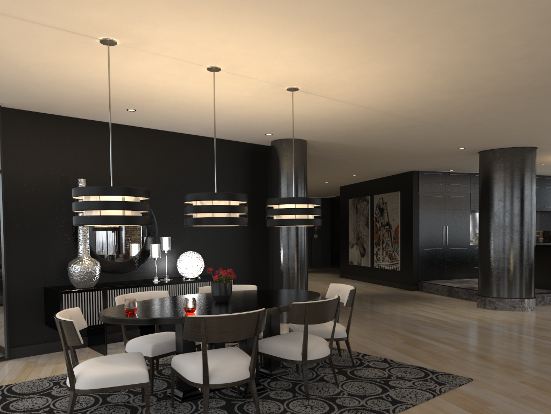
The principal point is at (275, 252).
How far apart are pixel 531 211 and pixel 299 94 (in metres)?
5.22

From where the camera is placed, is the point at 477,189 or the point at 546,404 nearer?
the point at 546,404

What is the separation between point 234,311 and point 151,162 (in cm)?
340

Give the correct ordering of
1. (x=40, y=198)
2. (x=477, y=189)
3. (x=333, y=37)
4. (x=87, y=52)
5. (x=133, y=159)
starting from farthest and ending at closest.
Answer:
(x=477, y=189) > (x=133, y=159) > (x=40, y=198) > (x=87, y=52) > (x=333, y=37)

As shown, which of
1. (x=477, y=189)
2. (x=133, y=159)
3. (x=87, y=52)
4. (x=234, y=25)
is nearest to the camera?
(x=234, y=25)

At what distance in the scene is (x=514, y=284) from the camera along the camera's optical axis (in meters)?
7.98

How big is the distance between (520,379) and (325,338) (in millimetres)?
1790

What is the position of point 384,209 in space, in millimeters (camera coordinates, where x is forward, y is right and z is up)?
(11863, 2721, 1076)

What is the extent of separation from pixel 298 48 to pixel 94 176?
10.7 ft

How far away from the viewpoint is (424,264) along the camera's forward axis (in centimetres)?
1090

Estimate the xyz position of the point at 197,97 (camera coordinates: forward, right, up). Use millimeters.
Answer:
(4828, -796, 1576)

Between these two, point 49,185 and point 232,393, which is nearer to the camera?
point 232,393

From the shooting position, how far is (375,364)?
15.7 feet

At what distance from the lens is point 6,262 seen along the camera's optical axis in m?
5.17

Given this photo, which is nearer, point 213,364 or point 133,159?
point 213,364

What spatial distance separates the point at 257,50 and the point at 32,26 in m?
1.55

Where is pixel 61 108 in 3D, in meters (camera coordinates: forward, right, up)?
(5.21, -2.35, 1.58)

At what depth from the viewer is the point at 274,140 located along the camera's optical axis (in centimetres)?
707

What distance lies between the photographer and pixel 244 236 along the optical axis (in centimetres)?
725

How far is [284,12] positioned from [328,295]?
9.68 ft

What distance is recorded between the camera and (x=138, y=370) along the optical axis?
3.24m

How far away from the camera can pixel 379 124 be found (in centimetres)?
615

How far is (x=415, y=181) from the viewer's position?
35.3 ft
